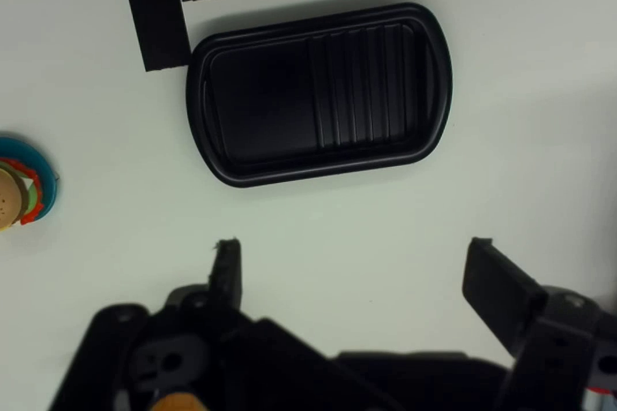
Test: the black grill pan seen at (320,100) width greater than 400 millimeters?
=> Nope.
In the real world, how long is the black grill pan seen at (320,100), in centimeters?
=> I'd say 26.1 centimeters.
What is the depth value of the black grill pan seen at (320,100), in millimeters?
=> Approximately 440 millimeters.
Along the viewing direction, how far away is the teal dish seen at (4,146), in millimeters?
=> Somewhere near 452 millimeters.
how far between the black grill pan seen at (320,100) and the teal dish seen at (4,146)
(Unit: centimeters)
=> Roughly 33.9 centimeters in a straight line.
